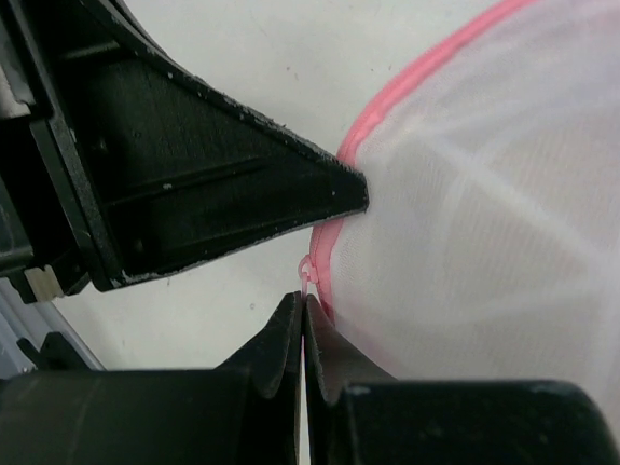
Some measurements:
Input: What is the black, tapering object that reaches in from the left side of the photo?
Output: It is a finger of the gripper.
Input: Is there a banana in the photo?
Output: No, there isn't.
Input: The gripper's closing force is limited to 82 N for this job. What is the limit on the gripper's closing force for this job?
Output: 82 N
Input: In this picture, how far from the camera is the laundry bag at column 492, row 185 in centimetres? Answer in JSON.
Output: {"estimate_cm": 23.8}
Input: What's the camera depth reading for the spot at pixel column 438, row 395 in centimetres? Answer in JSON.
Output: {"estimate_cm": 3.3}
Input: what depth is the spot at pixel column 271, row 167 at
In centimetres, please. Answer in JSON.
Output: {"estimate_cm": 12.9}
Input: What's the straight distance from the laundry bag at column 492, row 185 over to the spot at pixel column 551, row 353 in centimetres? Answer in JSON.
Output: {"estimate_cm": 9.5}
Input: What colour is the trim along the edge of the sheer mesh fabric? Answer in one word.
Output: Pink
